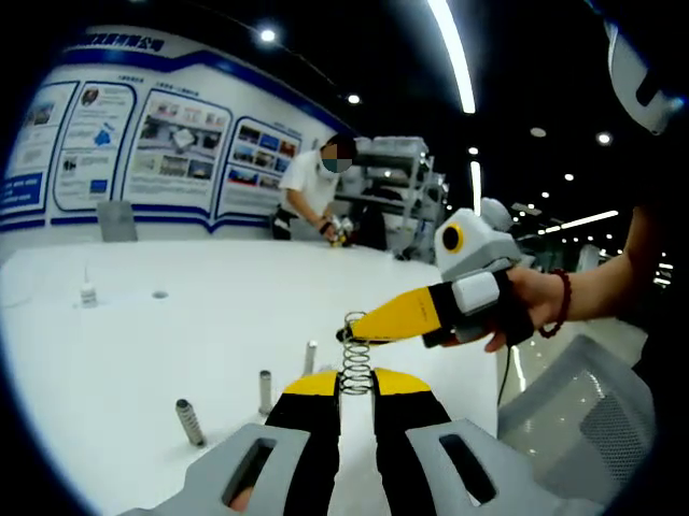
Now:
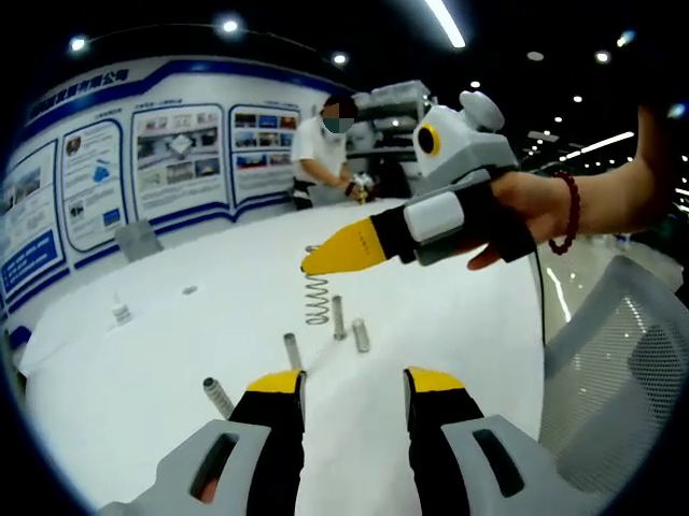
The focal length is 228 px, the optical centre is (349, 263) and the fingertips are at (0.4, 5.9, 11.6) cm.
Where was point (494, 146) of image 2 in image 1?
[507, 244]
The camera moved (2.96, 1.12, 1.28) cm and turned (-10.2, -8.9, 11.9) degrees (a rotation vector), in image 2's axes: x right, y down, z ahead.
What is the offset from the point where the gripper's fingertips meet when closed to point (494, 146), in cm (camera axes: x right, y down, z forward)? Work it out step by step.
Same point in image 1: (507, 244)
Lens distortion: too large to triangulate
Depth by eye ≈ 12.4 cm
Right of the camera ≈ 10.5 cm
Down from the camera ≈ -8.4 cm
From the fingertips = (right, down, depth) - fingertips = (10.5, -8.4, 12.4) - (0.4, 5.9, 11.6) = (10.1, -14.3, 0.8) cm
Between the fingers? no
